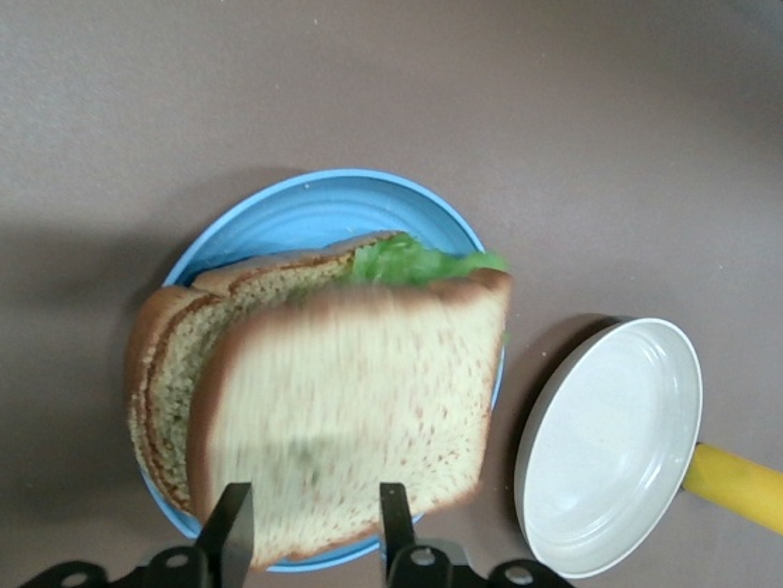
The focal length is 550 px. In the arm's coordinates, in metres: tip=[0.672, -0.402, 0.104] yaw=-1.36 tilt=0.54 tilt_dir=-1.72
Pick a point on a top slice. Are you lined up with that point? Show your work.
Top slice: at (345, 408)
Where the gripper would land: (266, 452)
Error right in the image ≈ 0.034 m
Error up in the image ≈ 0.008 m
Image right, in the arm's axes = (cos(yaw), sin(yaw)) = (cos(-1.36), sin(-1.36)) = (0.209, -0.978)
Image up, in the arm's axes = (-sin(yaw), cos(yaw)) = (0.978, 0.209)
Move = error right × image right + error up × image up = 0.034 × (0.209, -0.978) + 0.008 × (0.978, 0.209) = (0.015, -0.032) m
New position = tip + move = (0.672, -0.402) + (0.015, -0.032) = (0.687, -0.434) m
Distance to move = √(0.015² + (-0.032)²) = 0.035 m
Lined up (within 0.02 m)? 0.035 ≥ 0.02, so no
